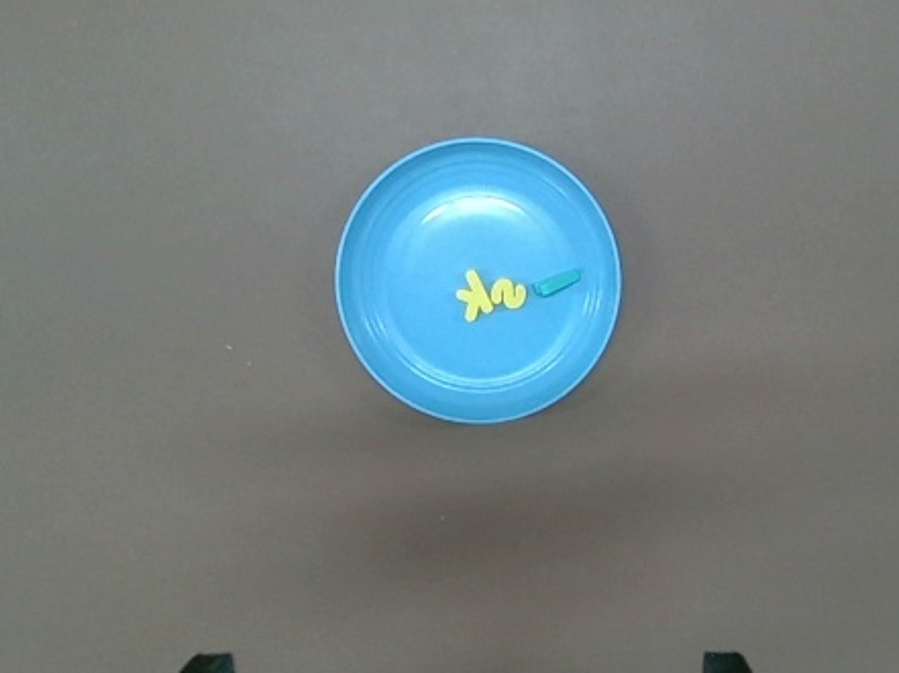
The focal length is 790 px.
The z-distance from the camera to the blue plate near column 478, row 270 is 563mm.
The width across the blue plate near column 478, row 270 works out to 196mm.
